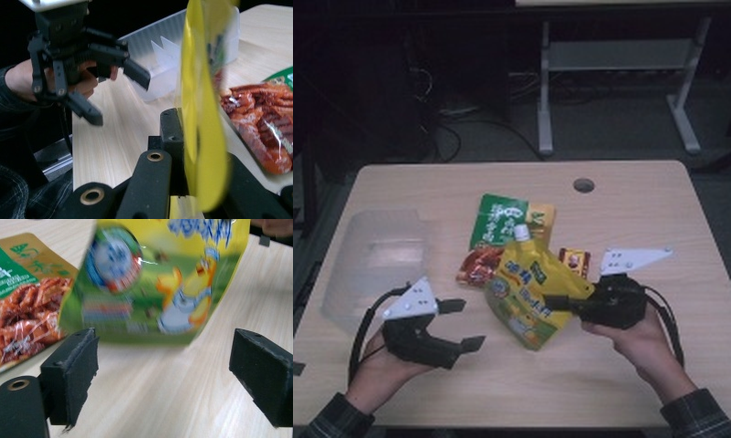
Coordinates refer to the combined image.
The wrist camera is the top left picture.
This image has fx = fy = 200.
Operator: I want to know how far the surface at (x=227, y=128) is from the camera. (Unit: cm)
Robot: about 26.9 centimetres
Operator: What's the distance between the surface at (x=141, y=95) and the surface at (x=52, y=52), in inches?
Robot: about 6.9 inches
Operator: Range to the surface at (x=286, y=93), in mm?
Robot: about 265 millimetres
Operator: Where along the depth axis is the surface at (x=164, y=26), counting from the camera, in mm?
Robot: about 445 millimetres
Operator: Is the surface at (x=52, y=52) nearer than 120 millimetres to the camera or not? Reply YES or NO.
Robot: NO
